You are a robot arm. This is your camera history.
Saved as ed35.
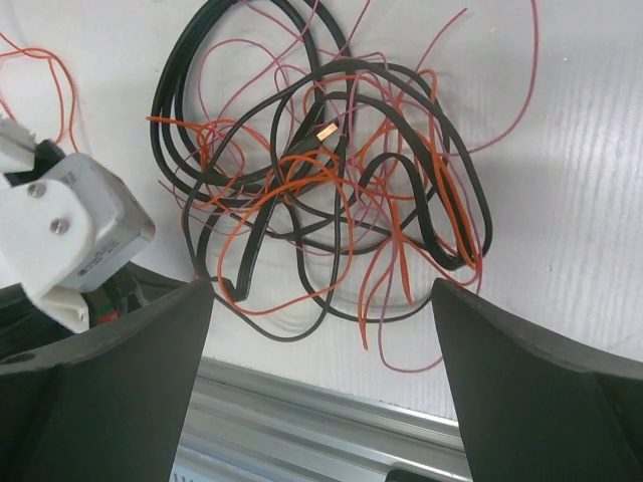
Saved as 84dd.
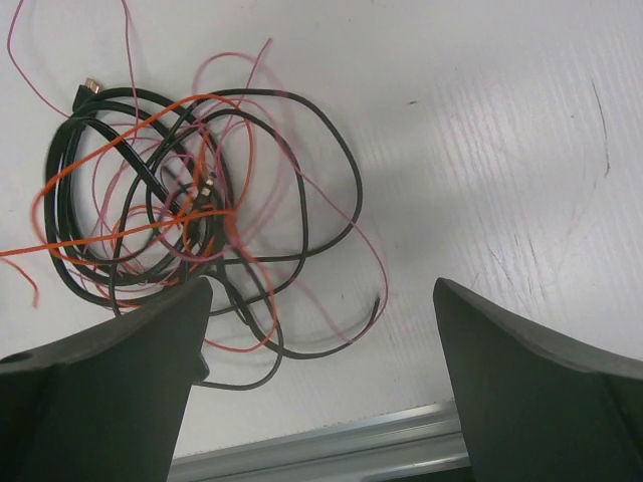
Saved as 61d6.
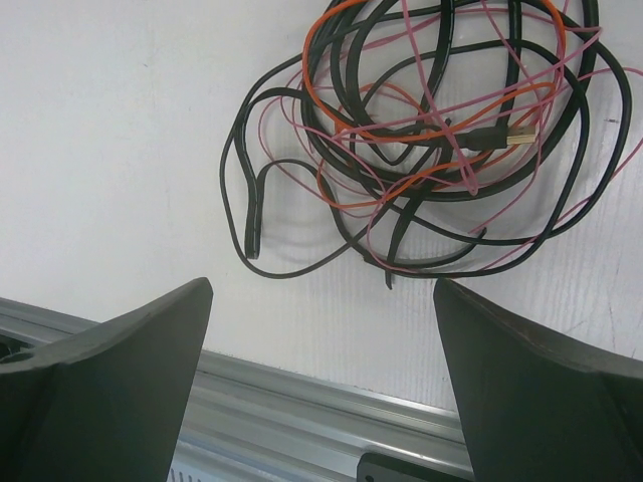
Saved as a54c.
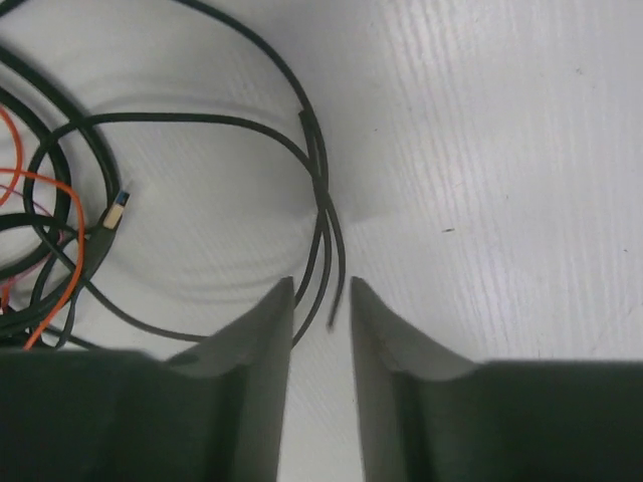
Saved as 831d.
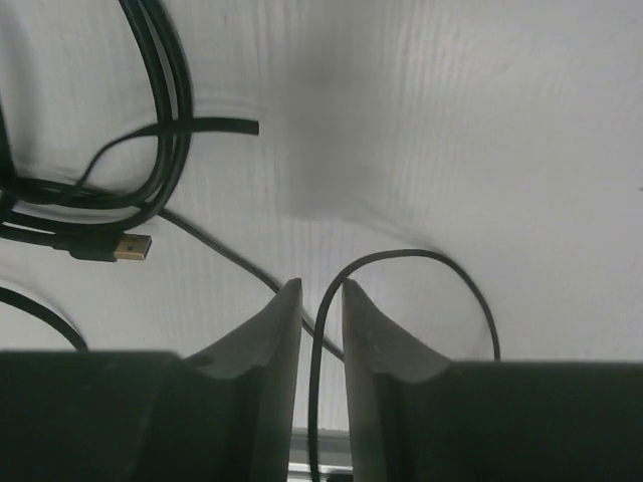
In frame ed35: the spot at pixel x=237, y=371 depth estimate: 31.9 centimetres
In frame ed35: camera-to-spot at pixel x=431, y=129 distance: 20.4 centimetres
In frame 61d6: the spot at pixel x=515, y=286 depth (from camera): 22.2 centimetres
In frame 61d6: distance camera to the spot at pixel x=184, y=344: 12.3 centimetres
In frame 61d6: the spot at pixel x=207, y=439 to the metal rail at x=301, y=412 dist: 11.1 centimetres
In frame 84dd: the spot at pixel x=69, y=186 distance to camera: 26.8 centimetres
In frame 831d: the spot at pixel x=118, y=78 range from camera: 14.9 centimetres
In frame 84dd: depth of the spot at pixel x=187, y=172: 25.0 centimetres
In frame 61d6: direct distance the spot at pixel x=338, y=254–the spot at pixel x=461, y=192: 7.9 centimetres
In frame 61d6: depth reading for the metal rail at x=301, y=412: 30.7 centimetres
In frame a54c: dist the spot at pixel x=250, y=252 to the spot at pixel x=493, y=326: 13.1 centimetres
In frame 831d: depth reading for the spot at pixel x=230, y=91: 15.0 centimetres
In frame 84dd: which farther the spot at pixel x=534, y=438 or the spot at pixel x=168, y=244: the spot at pixel x=168, y=244
